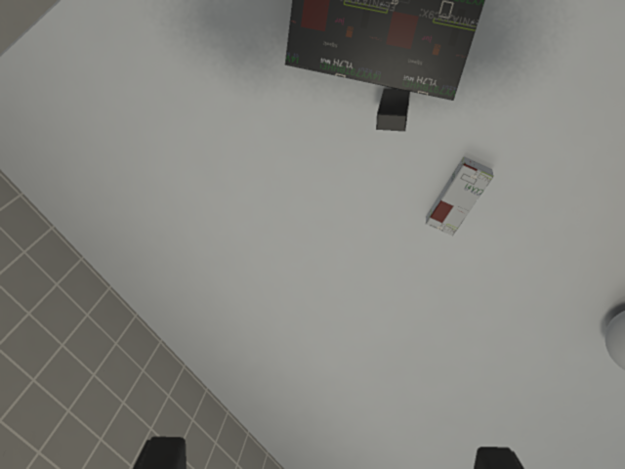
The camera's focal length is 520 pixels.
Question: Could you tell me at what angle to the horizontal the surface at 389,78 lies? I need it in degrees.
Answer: 0°.

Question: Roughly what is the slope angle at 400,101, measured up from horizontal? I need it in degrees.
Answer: 90°.

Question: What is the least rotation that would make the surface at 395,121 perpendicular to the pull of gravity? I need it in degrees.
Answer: 0°.

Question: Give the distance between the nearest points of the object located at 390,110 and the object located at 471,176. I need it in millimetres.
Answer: 59 mm.

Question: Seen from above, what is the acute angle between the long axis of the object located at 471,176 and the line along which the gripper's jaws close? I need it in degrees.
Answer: 72°.

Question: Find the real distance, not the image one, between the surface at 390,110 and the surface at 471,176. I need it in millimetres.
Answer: 93 mm.

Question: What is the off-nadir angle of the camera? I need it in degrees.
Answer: 35°.

